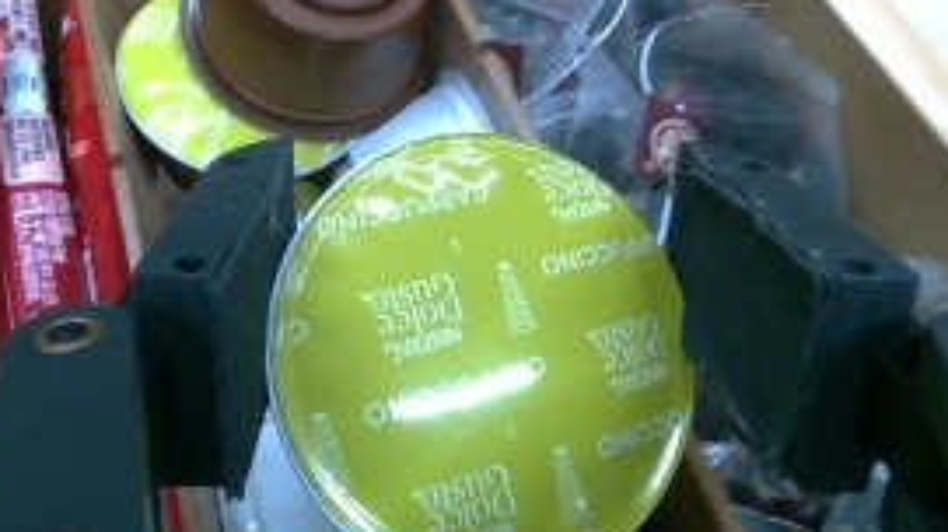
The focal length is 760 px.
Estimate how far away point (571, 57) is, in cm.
15.8
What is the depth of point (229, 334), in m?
0.071
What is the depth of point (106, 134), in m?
0.136
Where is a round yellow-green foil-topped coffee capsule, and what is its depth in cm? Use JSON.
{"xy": [484, 372], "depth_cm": 7.5}
